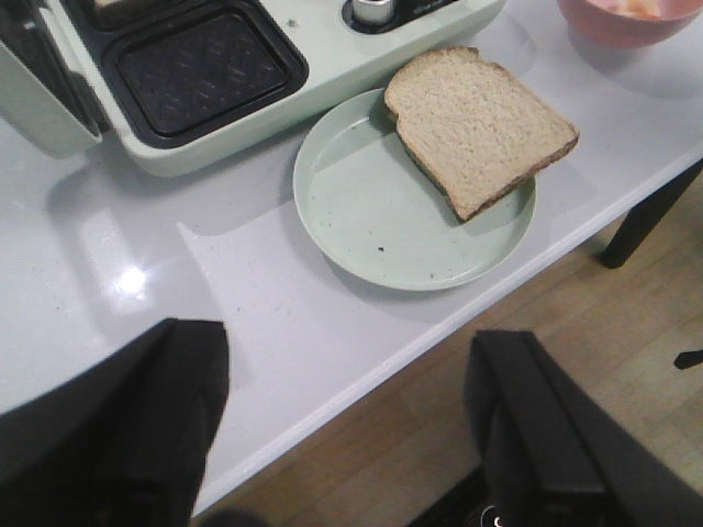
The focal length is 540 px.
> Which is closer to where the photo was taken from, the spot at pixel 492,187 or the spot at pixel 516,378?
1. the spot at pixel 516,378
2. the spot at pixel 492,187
1. the spot at pixel 516,378
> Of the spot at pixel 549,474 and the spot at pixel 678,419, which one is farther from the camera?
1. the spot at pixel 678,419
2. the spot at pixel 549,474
1. the spot at pixel 678,419
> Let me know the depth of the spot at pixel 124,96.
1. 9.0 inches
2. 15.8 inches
2. 15.8 inches
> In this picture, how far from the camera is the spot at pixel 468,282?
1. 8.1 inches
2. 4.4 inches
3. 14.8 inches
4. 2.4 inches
3. 14.8 inches
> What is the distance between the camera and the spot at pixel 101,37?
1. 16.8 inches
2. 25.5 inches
1. 16.8 inches
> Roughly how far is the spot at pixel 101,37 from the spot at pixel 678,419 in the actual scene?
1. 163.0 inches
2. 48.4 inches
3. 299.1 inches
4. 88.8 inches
2. 48.4 inches
